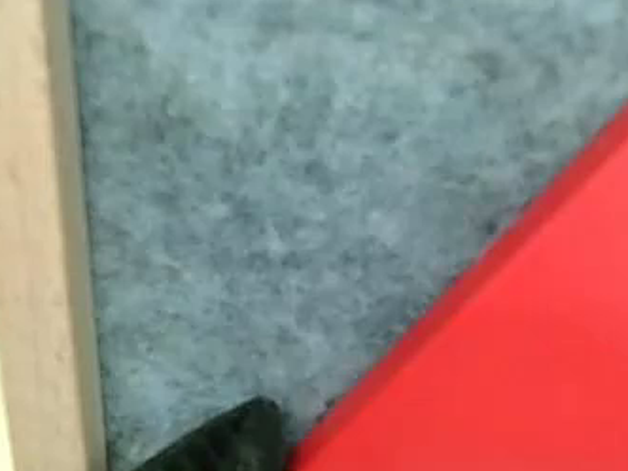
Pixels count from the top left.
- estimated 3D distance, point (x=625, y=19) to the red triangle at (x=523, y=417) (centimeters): 4.9
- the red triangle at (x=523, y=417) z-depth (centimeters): 10.7
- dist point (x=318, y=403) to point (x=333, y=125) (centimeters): 3.9
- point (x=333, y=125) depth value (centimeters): 10.3
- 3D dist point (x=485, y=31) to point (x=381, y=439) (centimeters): 5.3
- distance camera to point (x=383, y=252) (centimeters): 10.8
